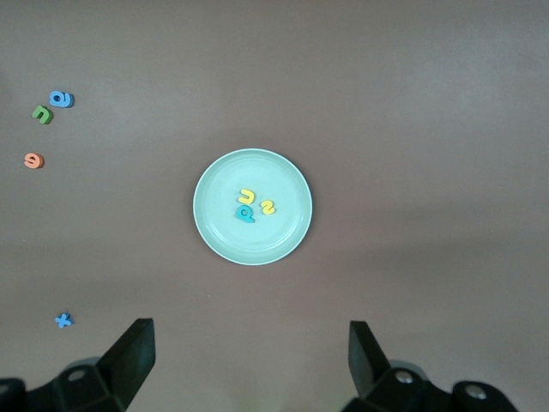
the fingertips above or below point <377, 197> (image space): below
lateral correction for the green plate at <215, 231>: left
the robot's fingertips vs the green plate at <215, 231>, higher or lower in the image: lower
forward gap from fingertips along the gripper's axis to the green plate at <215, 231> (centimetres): 41.2
